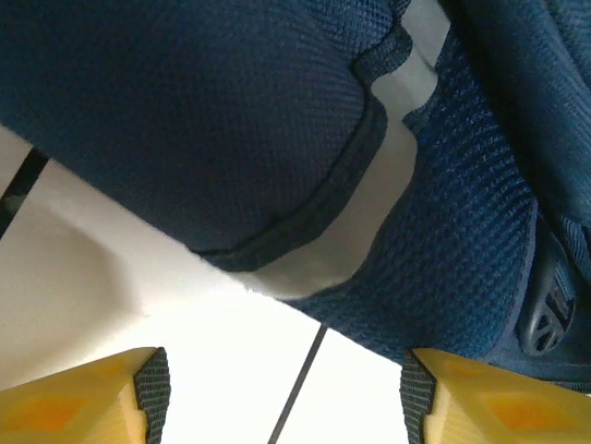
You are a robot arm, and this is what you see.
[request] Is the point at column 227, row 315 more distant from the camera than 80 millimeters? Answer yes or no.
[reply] yes
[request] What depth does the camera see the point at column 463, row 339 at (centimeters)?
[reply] approximately 9.8 centimeters
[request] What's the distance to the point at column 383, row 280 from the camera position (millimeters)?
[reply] approximately 87 millimeters
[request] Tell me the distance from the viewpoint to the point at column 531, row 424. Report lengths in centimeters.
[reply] approximately 7.3 centimeters
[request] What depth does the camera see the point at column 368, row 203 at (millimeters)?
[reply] approximately 82 millimeters
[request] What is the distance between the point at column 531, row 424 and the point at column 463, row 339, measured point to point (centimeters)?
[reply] approximately 2.7 centimeters
